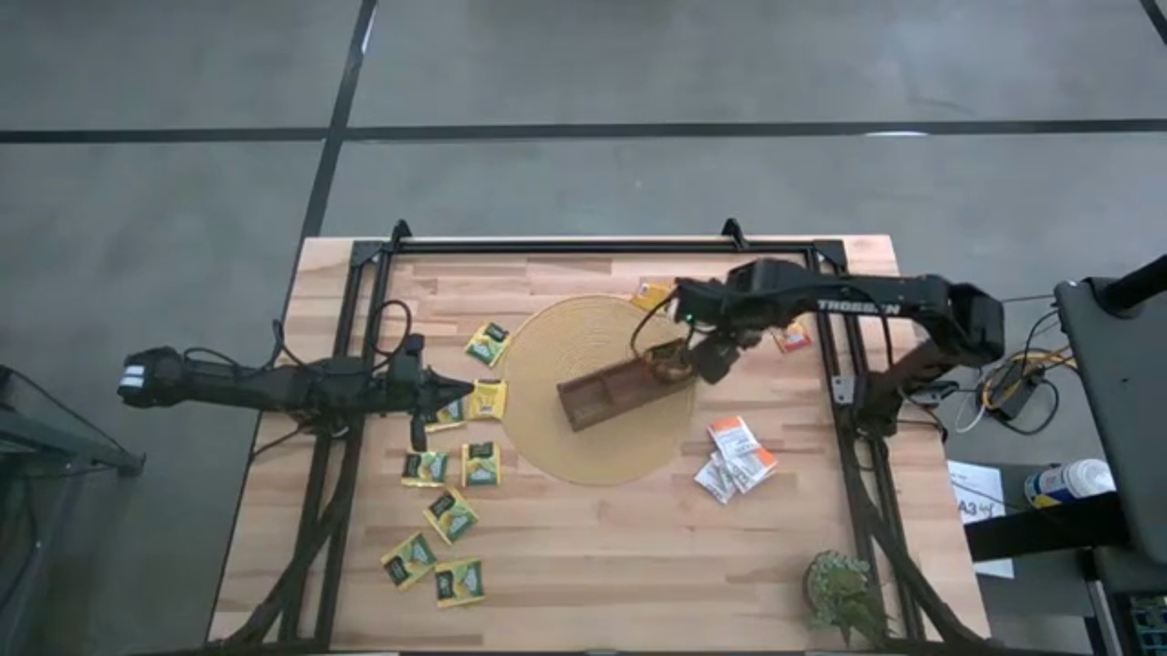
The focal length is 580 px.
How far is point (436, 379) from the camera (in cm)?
91.0
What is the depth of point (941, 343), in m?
0.675
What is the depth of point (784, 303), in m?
0.701
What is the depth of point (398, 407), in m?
0.884
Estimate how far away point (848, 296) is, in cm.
68.6
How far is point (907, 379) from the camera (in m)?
0.808
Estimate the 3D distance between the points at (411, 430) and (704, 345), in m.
0.456
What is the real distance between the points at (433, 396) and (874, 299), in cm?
62.1
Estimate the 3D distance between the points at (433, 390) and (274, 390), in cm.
22.4
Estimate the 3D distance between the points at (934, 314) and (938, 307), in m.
0.009
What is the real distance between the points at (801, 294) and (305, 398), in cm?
70.0
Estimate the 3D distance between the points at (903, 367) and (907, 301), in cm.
20.4
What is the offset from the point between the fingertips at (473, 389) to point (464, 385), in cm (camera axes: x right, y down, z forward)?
-1.3, -0.7, -0.8
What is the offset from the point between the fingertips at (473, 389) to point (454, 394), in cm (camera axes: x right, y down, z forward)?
-2.5, 0.6, -2.2
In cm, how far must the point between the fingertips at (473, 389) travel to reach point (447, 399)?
4.3
